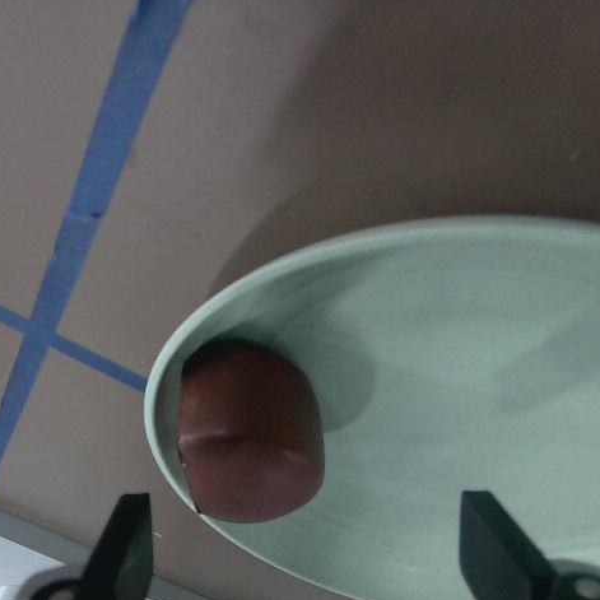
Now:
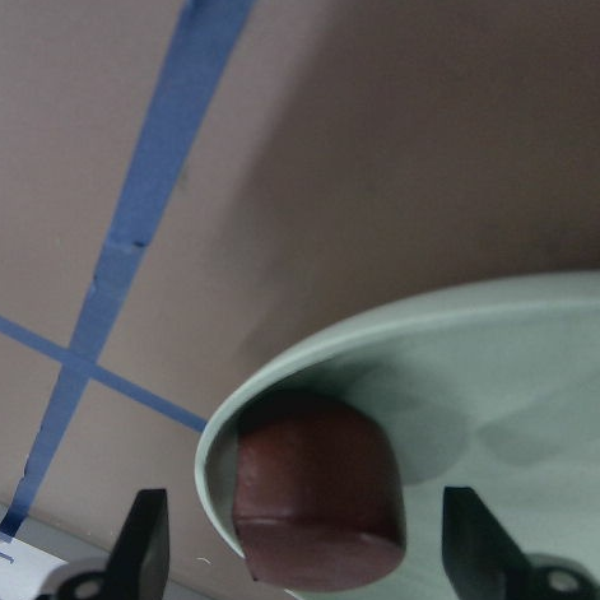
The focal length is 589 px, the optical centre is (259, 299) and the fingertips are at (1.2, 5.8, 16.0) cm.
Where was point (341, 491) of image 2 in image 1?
[266, 415]
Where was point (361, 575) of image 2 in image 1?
[286, 495]
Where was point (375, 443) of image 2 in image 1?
[296, 382]
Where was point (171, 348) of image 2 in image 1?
[124, 312]
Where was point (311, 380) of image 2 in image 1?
[243, 330]
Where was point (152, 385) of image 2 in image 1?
[108, 351]
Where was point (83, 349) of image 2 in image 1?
[43, 318]
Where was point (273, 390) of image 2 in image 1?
[212, 340]
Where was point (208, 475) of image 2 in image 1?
[156, 420]
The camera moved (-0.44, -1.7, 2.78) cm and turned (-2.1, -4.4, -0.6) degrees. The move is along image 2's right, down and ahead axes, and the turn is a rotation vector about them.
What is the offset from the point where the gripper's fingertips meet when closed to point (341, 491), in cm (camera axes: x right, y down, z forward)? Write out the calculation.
Same point in image 1: (266, 415)
Lens distortion: small
Without the rotation = (266, 415) rotated by (2.1, 4.4, 0.6) degrees = (310, 393)
Parallax in y = 393 − 491 = -98 px
Pixels from centre = 393 − 299 = 94 px
Depth = (focal length × move down − pixels from centre × move ahead) / parallax = (589 × (-1.7) − 94 × 2.78) / (-98) = (-1001.3 − 261.32) / (-98) = -1262.62 / (-98) = 12.9 cm
Right of the camera = (x − centre x) × depth / focal length = (341 − 259) × 12.9 / 589 = 1.8 cm
Down from the camera = (y − centre y) × depth / focal length = (491 − 299) × 12.9 / 589 = 4.2 cm
From the fingertips = (right, down, depth) − fingertips = (1.8, 4.2, 12.9) − (1.2, 5.8, 16.0) = (0.6, -1.6, -3.1) cm
Would closing now pinch that exact spot? no
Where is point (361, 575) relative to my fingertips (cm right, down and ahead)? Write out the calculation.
Same point in image 1: (286, 495)
Lens distortion: small
Without the rotation = (286, 495) rotated by (2.1, 4.4, 0.6) degrees = (329, 473)
Parallax in y = 473 − 575 = -102 px
Pixels from centre = 473 − 299 = 174 px
Depth = (focal length × move down − pixels from centre × move ahead) / parallax = (589 × (-1.7) − 174 × 2.78) / (-102) = (-1001.3 − 483.72) / (-102) = -1485.02 / (-102) = 14.6 cm
Right of the camera = (x − centre x) × depth / focal length = (361 − 259) × 14.6 / 589 = 2.5 cm
Down from the camera = (y − centre y) × depth / focal length = (575 − 299) × 14.6 / 589 = 6.8 cm
From the fingertips = (right, down, depth) − fingertips = (2.5, 6.8, 14.6) − (1.2, 5.8, 16.0) = (1.3, 1.0, -1.4) cm
Would closing now pinch that exact spot? yes
